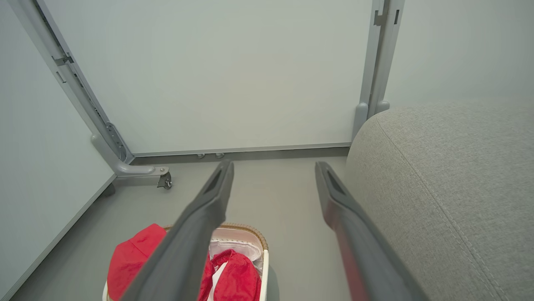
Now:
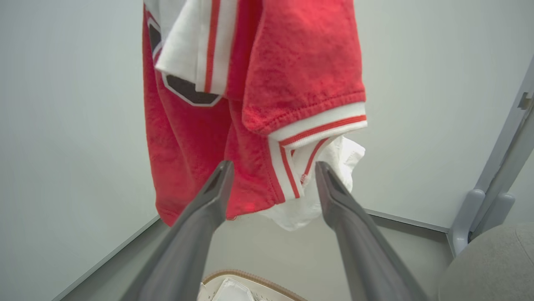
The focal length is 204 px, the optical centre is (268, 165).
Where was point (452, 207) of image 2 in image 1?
[347, 123]
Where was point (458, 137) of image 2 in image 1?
[338, 60]
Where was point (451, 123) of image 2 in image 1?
[330, 48]
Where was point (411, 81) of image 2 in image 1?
[291, 13]
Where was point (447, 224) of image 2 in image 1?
[348, 139]
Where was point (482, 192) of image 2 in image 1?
[365, 104]
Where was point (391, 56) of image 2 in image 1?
out of view
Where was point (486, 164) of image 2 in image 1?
[363, 80]
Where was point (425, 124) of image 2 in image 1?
[311, 53]
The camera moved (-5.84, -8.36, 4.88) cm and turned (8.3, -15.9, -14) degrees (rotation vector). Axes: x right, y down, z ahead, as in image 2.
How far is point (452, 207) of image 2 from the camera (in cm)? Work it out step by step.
In image 1: (347, 123)
Lens distortion: too large to triangulate
Depth ≈ 61.3 cm
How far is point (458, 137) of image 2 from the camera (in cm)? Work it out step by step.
In image 1: (338, 60)
Lens distortion: too large to triangulate
Depth ≈ 53.3 cm
